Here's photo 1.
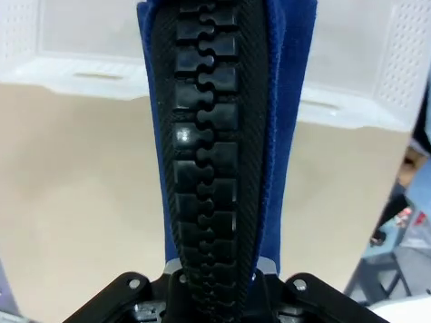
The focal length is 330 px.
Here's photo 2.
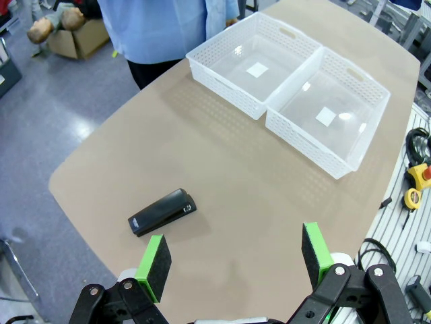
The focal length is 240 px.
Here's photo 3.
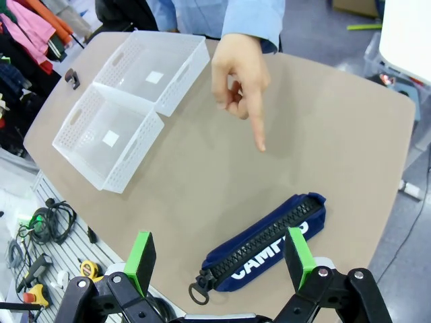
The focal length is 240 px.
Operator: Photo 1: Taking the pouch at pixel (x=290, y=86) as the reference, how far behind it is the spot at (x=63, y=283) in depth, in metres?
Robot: around 0.376 m
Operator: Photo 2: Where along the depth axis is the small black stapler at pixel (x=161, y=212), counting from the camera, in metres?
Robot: around 0.390 m
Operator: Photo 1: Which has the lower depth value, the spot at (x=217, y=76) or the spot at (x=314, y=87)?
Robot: the spot at (x=217, y=76)
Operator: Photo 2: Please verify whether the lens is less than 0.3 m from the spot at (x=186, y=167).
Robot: no
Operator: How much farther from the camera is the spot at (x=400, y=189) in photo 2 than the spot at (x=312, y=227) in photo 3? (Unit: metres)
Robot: 0.239 m
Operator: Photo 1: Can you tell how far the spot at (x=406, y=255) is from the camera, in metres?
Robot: around 1.659 m
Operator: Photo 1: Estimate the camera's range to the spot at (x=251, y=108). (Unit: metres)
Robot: around 0.066 m
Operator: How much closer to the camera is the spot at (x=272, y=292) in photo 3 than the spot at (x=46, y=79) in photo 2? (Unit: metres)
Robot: 1.491 m
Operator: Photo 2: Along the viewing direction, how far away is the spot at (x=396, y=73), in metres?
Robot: around 0.636 m
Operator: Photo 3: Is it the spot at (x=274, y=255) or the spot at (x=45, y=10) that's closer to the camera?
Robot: the spot at (x=274, y=255)
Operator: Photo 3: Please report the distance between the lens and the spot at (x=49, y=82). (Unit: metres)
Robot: around 1.536 m
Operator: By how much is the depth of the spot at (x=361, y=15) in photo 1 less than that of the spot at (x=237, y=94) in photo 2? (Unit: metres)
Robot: 0.170 m
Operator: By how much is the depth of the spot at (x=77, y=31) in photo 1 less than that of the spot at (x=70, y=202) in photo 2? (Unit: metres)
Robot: 0.122 m
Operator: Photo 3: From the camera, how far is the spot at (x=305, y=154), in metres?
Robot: around 0.439 m
